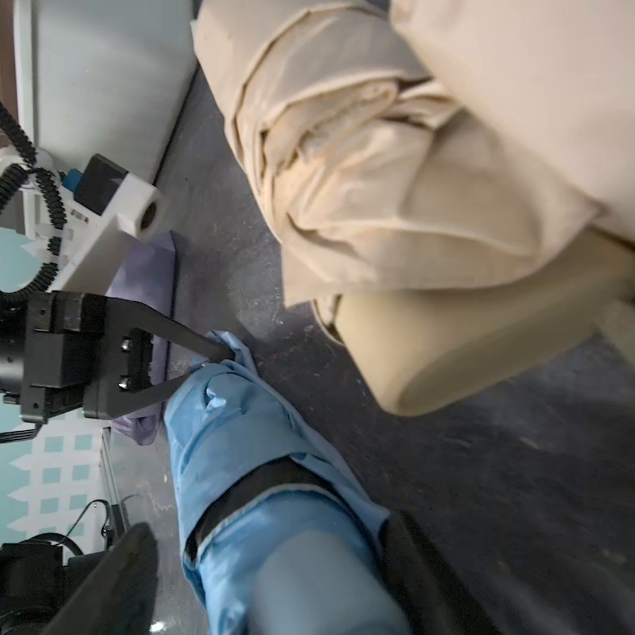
In its own frame, the gripper should go toward the beige umbrella seen at [407, 178] by 2.5 centimetres right and 8.0 centimetres up.
The approach-axis offset between the TCP and the beige umbrella seen at [407, 178] is 1.1 centimetres.
